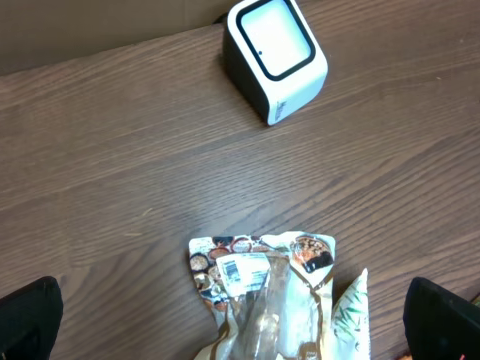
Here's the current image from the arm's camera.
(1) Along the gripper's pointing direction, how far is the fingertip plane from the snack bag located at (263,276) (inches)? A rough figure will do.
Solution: about 7 inches
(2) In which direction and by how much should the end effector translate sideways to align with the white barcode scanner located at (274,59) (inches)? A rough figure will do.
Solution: right by 2 inches
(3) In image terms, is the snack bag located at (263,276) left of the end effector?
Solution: no
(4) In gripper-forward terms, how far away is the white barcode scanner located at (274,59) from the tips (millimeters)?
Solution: about 302 millimeters
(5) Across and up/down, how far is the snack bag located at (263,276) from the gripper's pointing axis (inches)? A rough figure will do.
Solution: right by 1 inch; down by 6 inches
